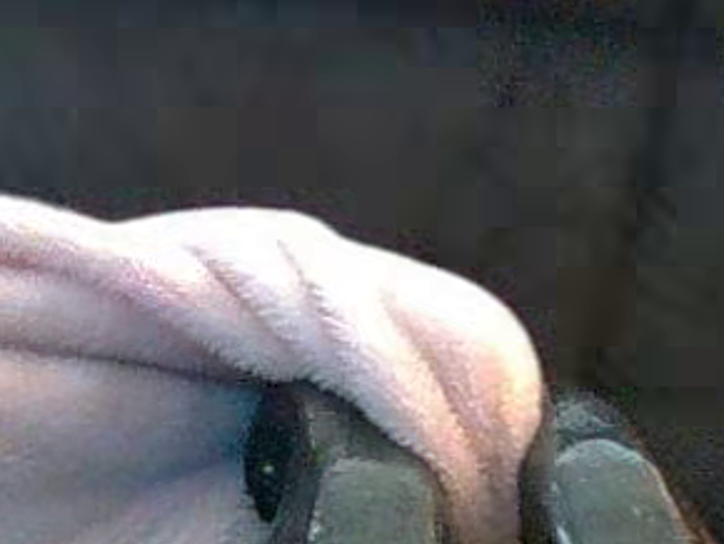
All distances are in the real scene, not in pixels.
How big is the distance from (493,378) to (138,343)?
0.035 m

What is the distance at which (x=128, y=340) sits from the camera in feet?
0.318

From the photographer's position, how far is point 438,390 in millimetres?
86

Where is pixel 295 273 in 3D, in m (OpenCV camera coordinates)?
(-0.006, 0.000, 0.092)

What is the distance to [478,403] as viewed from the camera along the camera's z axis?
0.280 ft

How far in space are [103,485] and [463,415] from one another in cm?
3.7

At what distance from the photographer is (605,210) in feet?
2.168

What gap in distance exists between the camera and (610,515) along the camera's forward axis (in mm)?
68

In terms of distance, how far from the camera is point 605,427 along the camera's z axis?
82 millimetres

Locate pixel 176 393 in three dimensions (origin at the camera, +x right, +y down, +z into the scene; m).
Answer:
(-0.018, 0.012, 0.098)

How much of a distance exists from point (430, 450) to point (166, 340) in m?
0.031

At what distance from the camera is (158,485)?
9.9cm

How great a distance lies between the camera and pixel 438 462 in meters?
0.077

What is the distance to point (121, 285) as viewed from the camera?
95 millimetres

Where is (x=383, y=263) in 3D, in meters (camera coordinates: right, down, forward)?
(0.002, -0.001, 0.097)
